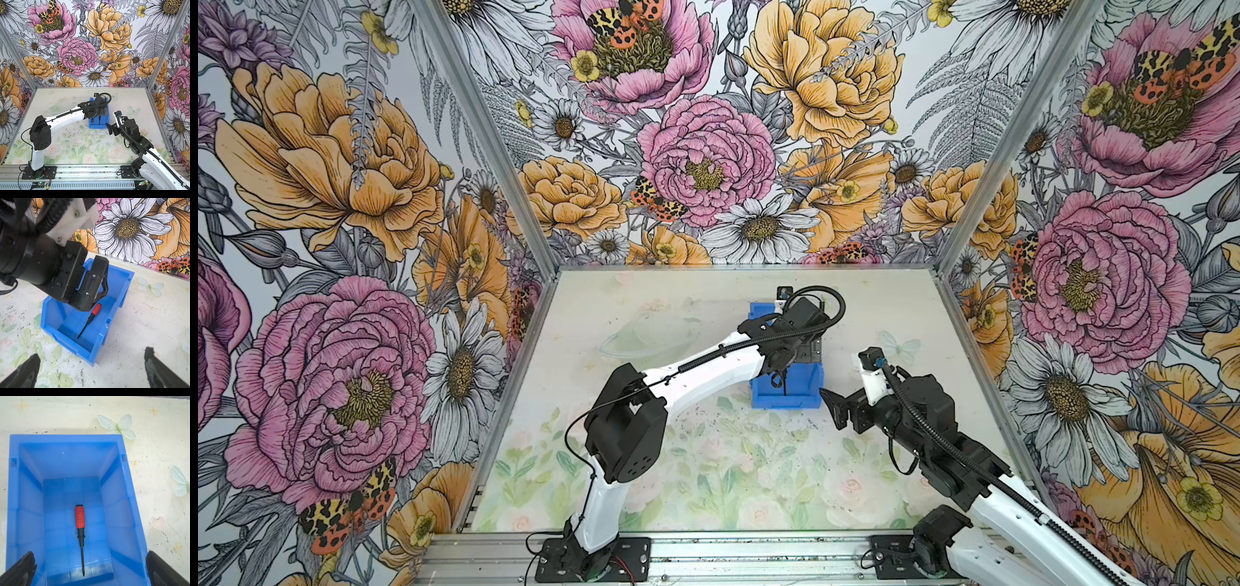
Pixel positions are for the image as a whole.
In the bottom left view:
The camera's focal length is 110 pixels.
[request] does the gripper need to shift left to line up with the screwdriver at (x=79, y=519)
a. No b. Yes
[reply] b
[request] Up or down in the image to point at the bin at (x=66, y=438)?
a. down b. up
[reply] b
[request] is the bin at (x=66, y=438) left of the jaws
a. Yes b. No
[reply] a
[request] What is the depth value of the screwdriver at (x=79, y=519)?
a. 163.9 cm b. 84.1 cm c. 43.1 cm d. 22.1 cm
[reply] d
